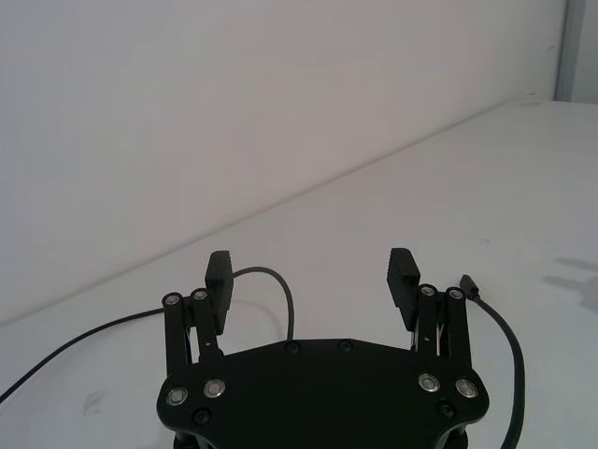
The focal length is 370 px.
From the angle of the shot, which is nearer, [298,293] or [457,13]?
[298,293]

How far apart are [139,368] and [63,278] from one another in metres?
0.175

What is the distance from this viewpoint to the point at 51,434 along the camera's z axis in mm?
306

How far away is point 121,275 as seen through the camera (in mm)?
478

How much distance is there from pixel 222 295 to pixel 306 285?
263mm

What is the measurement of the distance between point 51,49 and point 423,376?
436 mm

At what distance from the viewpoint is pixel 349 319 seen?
0.357 m

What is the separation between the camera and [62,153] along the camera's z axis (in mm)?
395

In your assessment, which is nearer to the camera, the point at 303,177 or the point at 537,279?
the point at 537,279

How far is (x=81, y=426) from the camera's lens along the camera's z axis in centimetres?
30.8

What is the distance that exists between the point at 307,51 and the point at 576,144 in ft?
1.528

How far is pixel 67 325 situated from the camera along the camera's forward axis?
0.414 meters

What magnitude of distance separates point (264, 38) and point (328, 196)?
0.240 metres

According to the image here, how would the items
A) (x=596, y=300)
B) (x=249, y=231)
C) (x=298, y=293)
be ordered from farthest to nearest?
1. (x=249, y=231)
2. (x=298, y=293)
3. (x=596, y=300)

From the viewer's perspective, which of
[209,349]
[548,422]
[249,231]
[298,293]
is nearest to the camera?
[209,349]

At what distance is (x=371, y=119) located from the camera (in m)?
0.605

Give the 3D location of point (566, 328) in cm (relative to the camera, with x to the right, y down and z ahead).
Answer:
(21.2, 8.1, 28.7)

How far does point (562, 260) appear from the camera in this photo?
0.354 m

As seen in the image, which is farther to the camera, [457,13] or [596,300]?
[457,13]

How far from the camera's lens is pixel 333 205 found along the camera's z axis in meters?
0.557

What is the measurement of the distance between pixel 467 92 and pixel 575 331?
1.849ft

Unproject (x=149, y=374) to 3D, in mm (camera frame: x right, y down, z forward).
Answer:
(-139, 140, 344)

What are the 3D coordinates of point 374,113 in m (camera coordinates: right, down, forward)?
(0.125, -0.185, 0.603)
